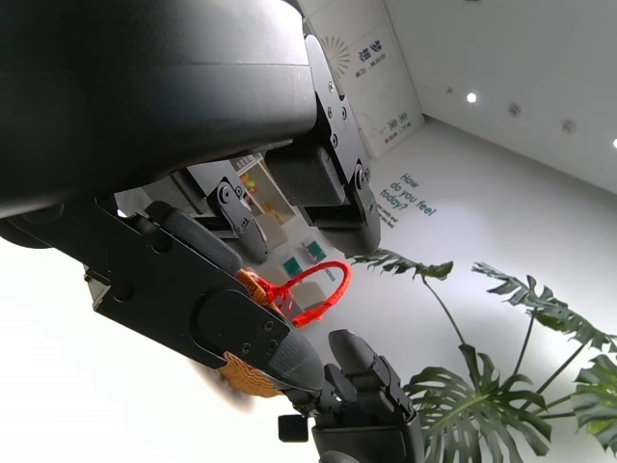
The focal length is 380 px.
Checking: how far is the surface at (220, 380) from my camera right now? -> around 19.7 inches
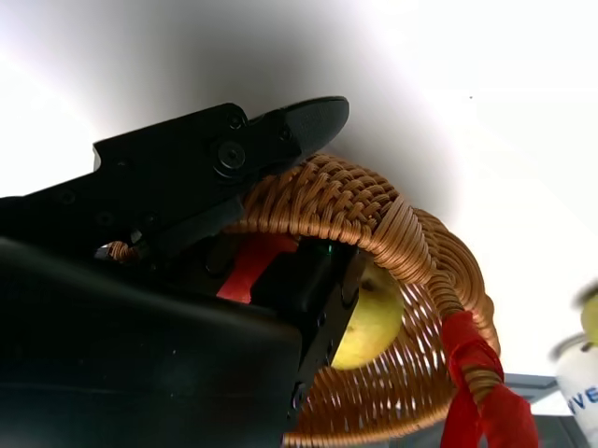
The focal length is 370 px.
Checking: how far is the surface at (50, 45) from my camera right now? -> around 6.3 inches
